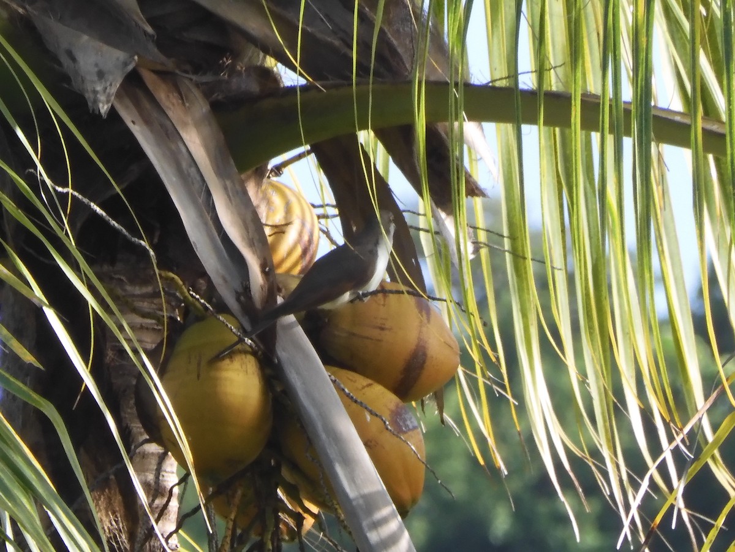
1. Confirm or deny: the gray bird at x=337, y=275 is wider than 0.04 m.
yes
2. In this image, is the yellow coconut at x=217, y=401 narrower than 0.072 m?
no
3. What's the end-to-end length of the gray bird at x=337, y=275? Use meters.
0.28
4. Determine the physical width of the orange coconut at x=373, y=438. Use meters.
0.19
